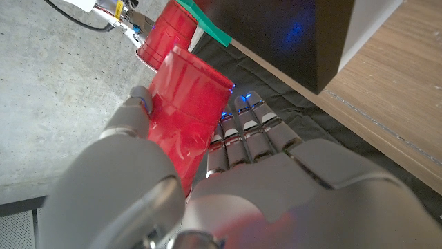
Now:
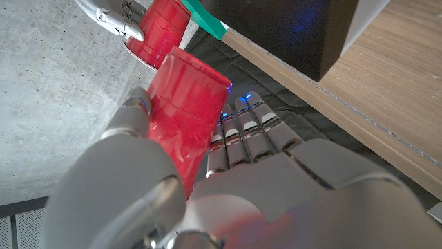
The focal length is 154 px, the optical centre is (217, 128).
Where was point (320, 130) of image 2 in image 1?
[327, 131]
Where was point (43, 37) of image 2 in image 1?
[61, 44]
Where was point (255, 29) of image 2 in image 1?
[259, 47]
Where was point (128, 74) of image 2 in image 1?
[138, 76]
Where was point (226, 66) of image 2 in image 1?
[233, 68]
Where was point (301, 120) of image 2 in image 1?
[308, 121]
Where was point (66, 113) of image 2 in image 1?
[81, 114]
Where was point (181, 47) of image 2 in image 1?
[188, 50]
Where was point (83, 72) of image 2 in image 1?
[96, 75]
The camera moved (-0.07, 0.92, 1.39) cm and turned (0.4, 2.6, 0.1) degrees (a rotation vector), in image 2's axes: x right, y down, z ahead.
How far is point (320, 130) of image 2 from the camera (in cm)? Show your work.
In image 1: (327, 131)
Lens distortion: small
Without the rotation = (327, 131) rotated by (-0.4, -2.6, -0.1) degrees = (317, 132)
Disparity in x = 317 - 320 = -3 px, too small to triangulate
Depth ≈ 62.8 cm
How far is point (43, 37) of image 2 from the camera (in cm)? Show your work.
In image 1: (61, 44)
Lens distortion: small, but non-square pixels can throw off triangulation
Depth ≈ 66.2 cm
